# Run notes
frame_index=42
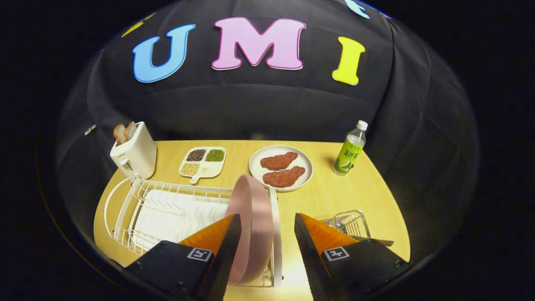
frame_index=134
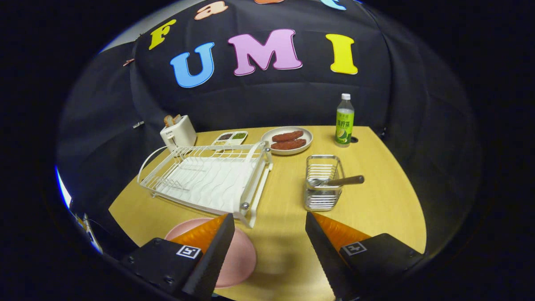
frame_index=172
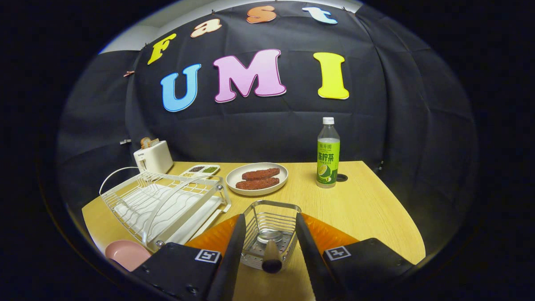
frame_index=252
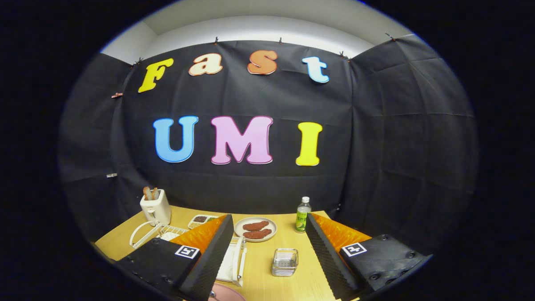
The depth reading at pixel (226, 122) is 0.779 m.
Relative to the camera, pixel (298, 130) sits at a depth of 0.842 m.
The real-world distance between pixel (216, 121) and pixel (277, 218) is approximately 0.705 m.
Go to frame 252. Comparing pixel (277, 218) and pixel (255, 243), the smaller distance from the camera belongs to pixel (255, 243).
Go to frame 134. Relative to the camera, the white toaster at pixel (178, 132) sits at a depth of 0.568 m.
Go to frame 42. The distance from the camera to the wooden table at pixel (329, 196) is 0.374 m.
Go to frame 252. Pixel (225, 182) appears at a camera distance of 0.792 m.
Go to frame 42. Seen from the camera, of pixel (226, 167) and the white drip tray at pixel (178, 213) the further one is pixel (226, 167).
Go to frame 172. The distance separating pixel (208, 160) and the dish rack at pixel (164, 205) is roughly 0.449 m.
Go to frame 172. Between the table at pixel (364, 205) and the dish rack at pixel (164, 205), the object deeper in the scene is the dish rack.
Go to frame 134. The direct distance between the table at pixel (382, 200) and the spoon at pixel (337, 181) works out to 0.182 m.
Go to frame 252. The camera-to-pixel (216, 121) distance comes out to 0.771 m.
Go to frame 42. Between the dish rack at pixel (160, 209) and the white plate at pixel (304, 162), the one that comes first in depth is the dish rack.
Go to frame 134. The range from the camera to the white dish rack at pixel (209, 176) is 0.449 m.
